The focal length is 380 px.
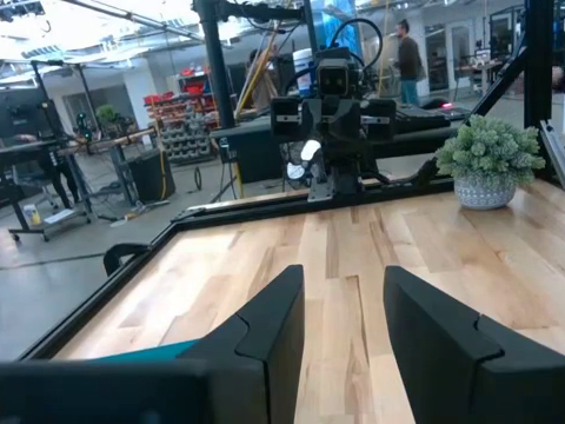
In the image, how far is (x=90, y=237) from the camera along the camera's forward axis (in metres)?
2.98

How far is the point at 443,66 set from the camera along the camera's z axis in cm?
352.4

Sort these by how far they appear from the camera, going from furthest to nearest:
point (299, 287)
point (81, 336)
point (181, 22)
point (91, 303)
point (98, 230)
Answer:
1. point (181, 22)
2. point (98, 230)
3. point (91, 303)
4. point (81, 336)
5. point (299, 287)

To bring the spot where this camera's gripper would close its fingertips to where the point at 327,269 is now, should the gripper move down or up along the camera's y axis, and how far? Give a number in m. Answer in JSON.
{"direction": "down", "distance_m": 0.040}

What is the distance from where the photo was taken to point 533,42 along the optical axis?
0.57 meters

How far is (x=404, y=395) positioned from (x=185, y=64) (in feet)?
15.15

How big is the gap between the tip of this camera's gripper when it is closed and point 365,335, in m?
0.21

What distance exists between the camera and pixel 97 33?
4.15 metres

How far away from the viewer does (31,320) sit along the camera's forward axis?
202.9 centimetres

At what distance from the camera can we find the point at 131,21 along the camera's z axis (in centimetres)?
414.6

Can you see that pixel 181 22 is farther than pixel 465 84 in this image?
Yes

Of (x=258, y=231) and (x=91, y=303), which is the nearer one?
(x=91, y=303)

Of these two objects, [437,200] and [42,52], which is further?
[42,52]

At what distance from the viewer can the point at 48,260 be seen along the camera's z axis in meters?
2.72

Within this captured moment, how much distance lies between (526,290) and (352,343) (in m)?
0.15

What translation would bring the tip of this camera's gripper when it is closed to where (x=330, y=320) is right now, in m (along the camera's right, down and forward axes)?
(0.023, 0.074, 0.219)

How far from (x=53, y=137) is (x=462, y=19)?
158.15 inches

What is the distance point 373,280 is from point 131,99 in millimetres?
4498

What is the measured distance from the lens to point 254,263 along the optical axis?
44.7cm

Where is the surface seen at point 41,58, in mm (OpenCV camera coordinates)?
(-2502, -1602, 4147)

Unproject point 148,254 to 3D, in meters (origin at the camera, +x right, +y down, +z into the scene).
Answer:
(-0.186, 0.060, 0.548)

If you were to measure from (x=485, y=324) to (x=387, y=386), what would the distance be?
8.41 inches

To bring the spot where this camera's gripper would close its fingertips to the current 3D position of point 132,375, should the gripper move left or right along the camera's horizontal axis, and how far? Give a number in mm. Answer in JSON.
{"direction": "left", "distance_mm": 32}

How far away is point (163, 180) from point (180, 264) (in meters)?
3.55

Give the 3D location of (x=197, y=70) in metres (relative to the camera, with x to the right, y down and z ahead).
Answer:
(-0.955, -1.600, 4.384)

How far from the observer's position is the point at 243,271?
1.429 feet

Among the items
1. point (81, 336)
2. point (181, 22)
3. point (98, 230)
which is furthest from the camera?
point (181, 22)
